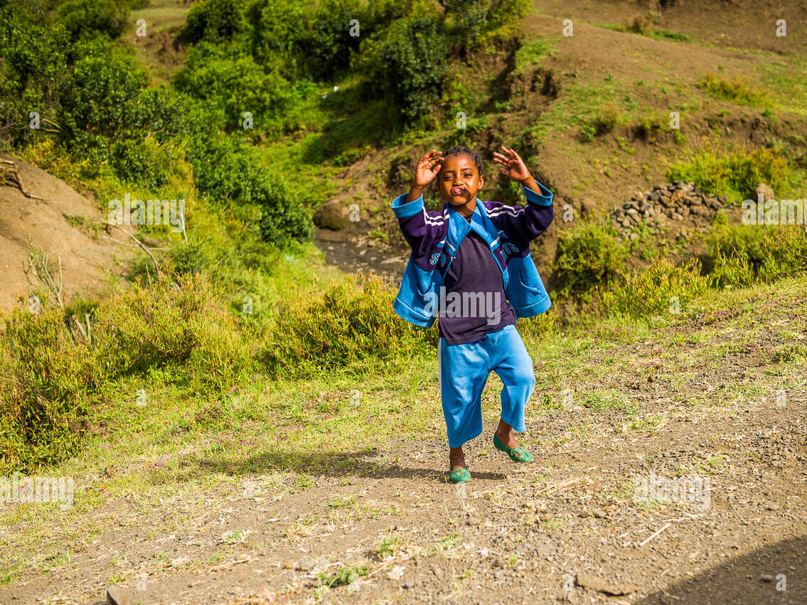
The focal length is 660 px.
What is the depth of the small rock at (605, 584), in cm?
269.9
